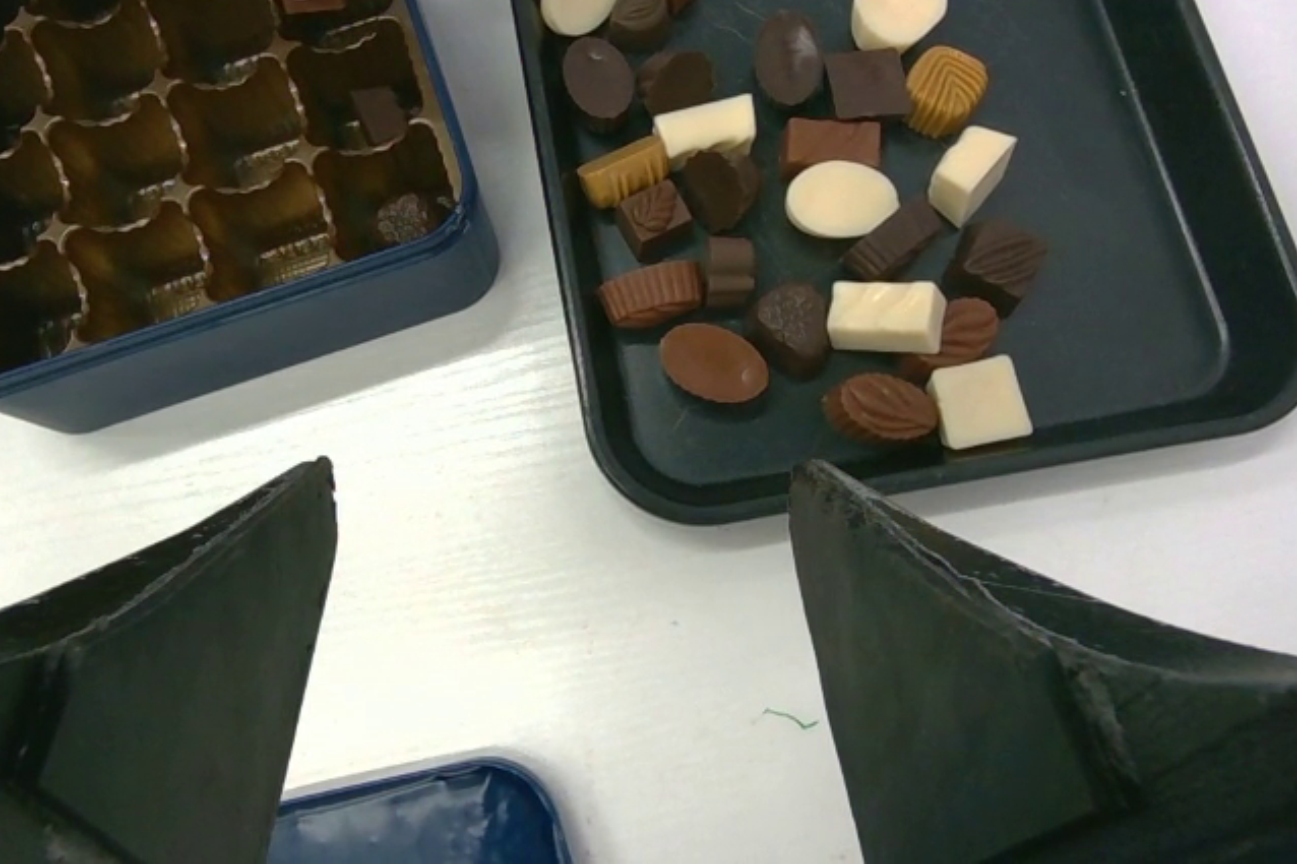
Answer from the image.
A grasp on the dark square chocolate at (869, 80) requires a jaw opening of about 0.027 m.
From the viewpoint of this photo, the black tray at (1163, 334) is 0.306 m away.
